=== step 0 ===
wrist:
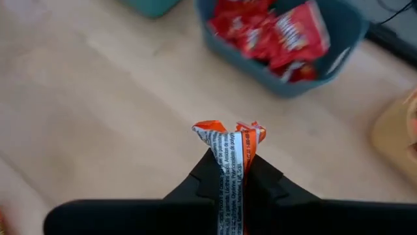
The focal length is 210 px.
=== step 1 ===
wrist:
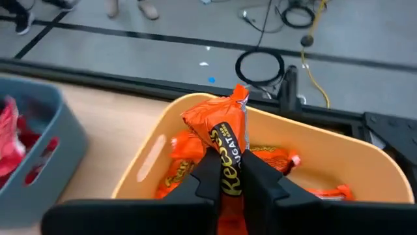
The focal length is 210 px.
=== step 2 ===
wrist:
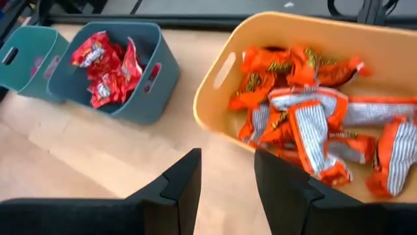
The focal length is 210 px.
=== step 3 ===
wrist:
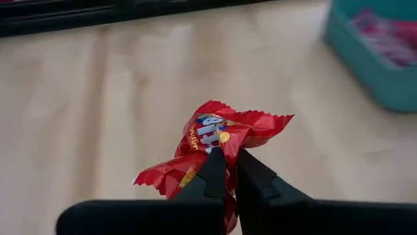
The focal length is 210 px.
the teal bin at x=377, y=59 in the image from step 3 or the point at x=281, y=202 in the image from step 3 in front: The point at x=281, y=202 in the image from step 3
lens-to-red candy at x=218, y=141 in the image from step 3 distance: 0.107 meters
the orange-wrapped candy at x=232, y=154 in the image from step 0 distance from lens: 0.086 meters
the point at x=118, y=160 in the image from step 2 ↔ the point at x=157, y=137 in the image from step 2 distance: 0.078 meters
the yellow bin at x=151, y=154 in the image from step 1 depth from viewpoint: 0.190 meters
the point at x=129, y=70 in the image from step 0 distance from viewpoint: 0.321 meters
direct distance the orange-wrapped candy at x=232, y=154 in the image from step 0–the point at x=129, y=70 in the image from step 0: 0.284 meters
